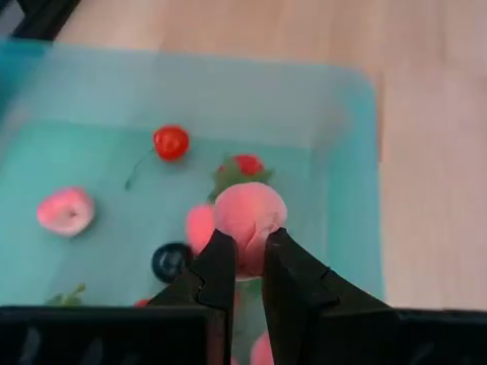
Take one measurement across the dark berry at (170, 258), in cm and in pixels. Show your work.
Actual size ~ 2.5 cm
Endpoints: (155, 277), (184, 243)
Apparent size = sqrt((184 - 155)**2 + (277 - 243)**2) = 45 px
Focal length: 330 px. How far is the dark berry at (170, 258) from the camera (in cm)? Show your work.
Depth = focal length * actual size / apparent size = 330 * 2.5 / 45 = 18.3 cm
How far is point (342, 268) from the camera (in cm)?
19.7
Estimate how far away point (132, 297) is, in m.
0.192
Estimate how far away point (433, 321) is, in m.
0.035
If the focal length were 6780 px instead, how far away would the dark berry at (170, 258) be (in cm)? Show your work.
Depth = focal length * actual size / apparent size = 6780 * 2.5 / 45 = 376.7 cm
